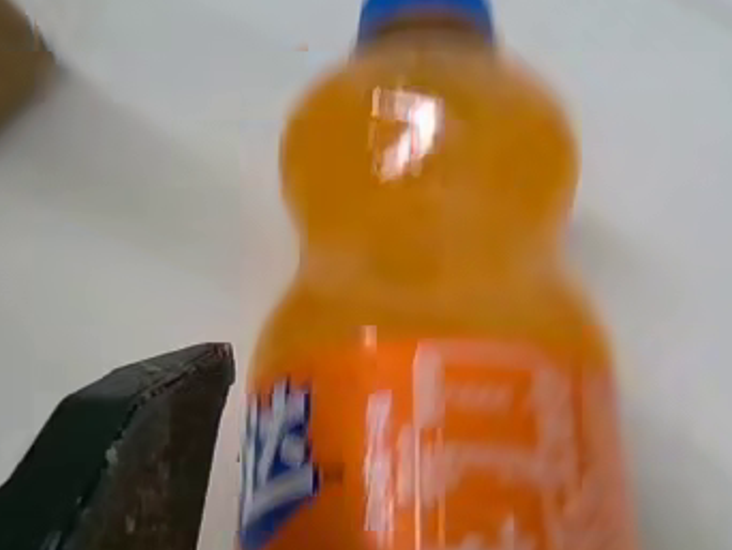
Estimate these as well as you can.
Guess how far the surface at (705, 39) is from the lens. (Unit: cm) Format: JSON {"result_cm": 22.3}
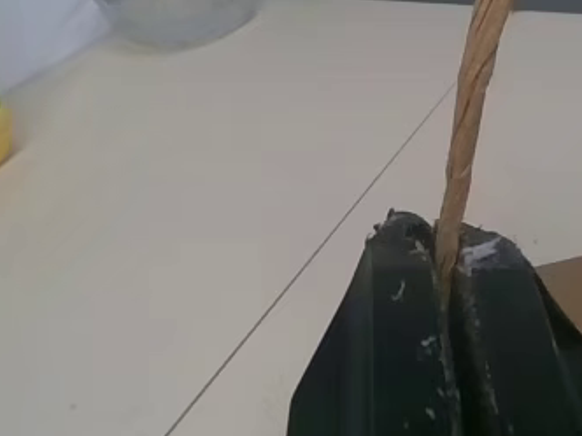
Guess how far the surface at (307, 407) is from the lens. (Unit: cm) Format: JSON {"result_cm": 6.6}
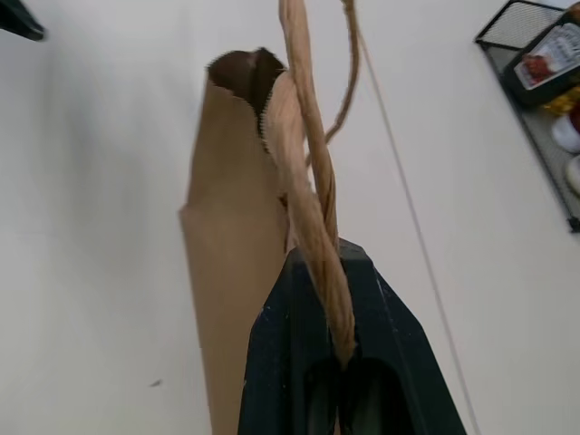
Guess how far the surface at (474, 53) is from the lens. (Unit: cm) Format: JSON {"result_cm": 48.3}
